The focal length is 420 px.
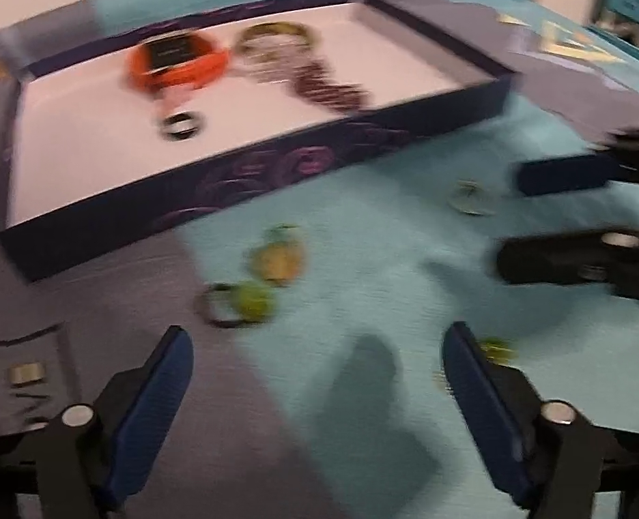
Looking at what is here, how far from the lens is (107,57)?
0.26m

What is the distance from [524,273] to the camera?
0.453 feet

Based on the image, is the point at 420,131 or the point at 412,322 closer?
the point at 412,322

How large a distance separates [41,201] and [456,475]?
22.2 centimetres

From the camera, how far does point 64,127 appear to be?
0.732 feet

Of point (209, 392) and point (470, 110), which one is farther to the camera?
point (470, 110)

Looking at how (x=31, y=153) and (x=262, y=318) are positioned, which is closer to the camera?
(x=262, y=318)

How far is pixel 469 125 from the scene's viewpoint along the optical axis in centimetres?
23.7

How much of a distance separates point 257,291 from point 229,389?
0.04 meters

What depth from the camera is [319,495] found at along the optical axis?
0.378 ft

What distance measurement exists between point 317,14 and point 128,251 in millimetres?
273

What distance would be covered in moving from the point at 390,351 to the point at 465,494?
0.06 m

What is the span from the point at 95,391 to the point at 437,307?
133 mm

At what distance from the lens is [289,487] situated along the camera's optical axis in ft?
0.38

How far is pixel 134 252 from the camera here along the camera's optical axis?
16.9cm

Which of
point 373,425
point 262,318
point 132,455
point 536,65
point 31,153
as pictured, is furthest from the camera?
point 536,65

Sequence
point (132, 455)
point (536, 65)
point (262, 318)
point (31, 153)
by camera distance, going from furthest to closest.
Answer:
point (536, 65) → point (31, 153) → point (262, 318) → point (132, 455)

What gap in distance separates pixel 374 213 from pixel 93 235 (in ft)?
0.41

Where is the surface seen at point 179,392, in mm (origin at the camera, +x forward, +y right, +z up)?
(105, -37, -36)

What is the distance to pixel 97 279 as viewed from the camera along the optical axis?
0.16 meters

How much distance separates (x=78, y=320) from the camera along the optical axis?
0.482ft

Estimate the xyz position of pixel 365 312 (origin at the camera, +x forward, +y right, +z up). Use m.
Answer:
(0.158, 0.017, -0.020)

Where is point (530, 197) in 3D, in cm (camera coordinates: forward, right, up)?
(20.2, 11.2, 3.1)
